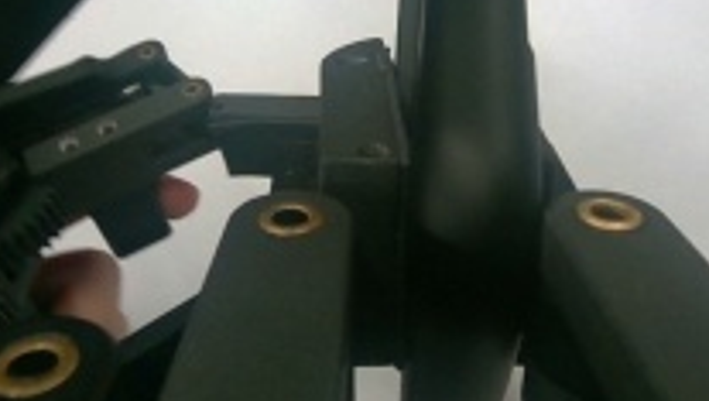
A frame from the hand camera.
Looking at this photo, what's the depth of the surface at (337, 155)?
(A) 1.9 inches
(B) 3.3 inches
B

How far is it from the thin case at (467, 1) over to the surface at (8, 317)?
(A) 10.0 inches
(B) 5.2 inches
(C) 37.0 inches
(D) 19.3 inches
B

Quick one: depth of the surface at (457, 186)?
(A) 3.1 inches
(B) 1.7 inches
A

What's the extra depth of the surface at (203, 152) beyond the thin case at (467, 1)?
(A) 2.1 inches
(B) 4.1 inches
B

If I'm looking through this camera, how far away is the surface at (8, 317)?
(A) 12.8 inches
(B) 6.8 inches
B

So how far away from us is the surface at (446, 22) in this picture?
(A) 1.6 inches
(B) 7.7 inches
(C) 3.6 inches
C

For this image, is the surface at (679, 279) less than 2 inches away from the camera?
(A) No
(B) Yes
A

